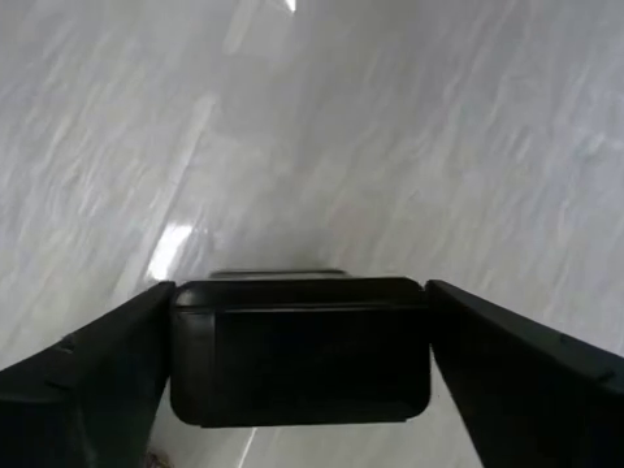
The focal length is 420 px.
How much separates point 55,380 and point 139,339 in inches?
0.82

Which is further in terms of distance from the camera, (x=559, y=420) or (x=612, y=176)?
(x=612, y=176)

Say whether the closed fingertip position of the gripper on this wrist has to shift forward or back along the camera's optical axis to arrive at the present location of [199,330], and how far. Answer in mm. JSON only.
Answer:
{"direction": "back", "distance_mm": 23}

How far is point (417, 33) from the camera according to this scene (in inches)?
7.63

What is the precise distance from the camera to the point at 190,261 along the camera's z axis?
17.1cm

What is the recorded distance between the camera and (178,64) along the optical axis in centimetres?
17.7

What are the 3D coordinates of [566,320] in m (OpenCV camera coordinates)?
(0.109, 0.037, 0.193)

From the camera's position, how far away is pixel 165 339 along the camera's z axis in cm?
9.1

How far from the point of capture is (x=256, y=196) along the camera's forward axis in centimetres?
17.7

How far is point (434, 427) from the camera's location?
18.1 cm

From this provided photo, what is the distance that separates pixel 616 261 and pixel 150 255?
20.2 centimetres

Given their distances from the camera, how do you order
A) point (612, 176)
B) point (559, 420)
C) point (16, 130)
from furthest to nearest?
point (612, 176)
point (16, 130)
point (559, 420)

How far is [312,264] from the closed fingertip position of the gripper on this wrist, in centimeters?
6.9

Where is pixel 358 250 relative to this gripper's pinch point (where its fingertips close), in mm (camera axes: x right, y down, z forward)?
(19, -11, 72)

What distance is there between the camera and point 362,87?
0.616 ft

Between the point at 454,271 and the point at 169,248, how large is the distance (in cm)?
12.1

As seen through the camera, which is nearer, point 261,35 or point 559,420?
point 559,420

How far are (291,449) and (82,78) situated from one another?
178mm

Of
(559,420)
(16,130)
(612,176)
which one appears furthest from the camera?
(612,176)

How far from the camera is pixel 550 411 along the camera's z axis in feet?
0.23

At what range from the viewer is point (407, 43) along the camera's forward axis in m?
0.19

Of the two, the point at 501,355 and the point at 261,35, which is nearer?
the point at 501,355

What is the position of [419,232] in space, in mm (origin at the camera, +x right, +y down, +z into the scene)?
(45, -1, 186)

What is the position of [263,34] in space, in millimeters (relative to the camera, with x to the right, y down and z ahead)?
(-22, -87, 183)

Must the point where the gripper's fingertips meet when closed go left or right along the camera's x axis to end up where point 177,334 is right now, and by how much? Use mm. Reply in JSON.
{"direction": "left", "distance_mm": 28}

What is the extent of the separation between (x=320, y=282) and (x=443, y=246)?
10.6cm

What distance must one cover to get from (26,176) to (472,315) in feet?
0.57
